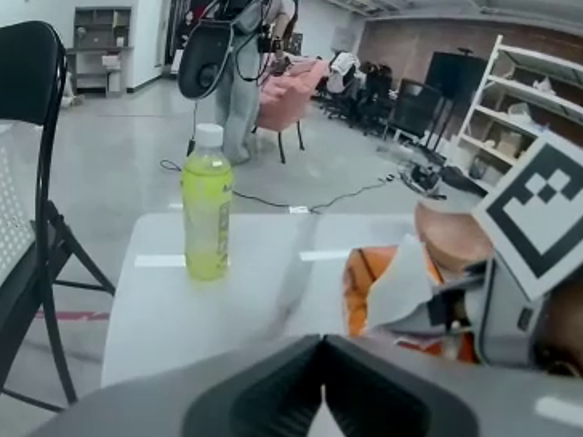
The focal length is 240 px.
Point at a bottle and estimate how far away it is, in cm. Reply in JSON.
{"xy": [205, 180], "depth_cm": 24.5}
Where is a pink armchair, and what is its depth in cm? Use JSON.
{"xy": [287, 95], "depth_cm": 168.8}
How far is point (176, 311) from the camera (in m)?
0.282
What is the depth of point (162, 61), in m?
4.307
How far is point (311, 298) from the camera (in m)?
0.367
